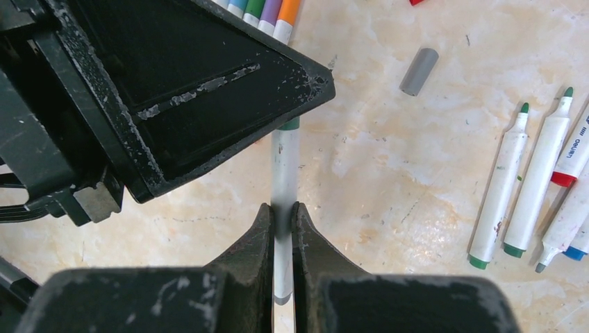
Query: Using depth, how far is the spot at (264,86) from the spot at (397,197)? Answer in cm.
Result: Estimated: 14.4 cm.
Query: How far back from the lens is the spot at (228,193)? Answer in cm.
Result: Its depth is about 24.6 cm.
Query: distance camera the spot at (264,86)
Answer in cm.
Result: The depth is 11.2 cm.
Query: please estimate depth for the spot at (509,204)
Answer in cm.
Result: It's roughly 20.1 cm from the lens.
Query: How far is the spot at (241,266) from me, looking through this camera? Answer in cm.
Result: It's 7.6 cm away.
